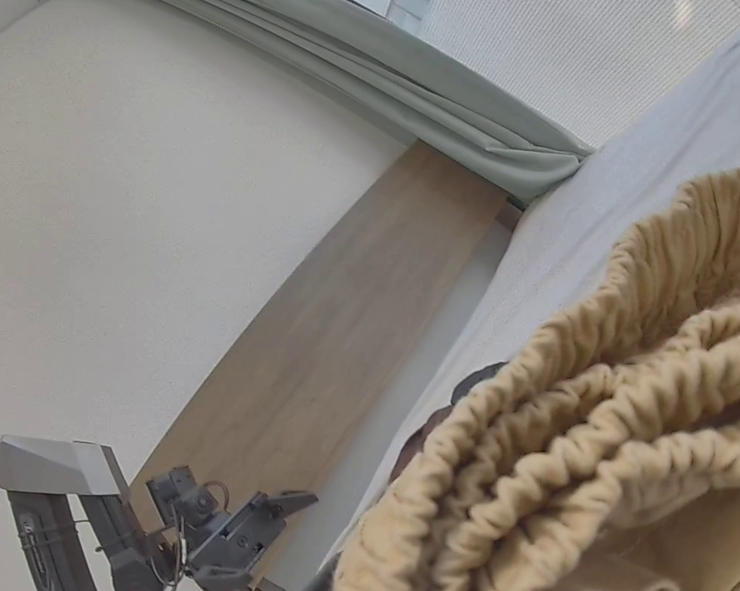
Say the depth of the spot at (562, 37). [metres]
0.962m.

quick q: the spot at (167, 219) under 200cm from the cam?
Yep.

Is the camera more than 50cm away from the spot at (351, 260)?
Yep.

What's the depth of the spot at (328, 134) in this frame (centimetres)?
136.0cm.

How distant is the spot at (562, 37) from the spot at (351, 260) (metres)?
0.915m.

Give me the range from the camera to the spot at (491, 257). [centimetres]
125.7cm.

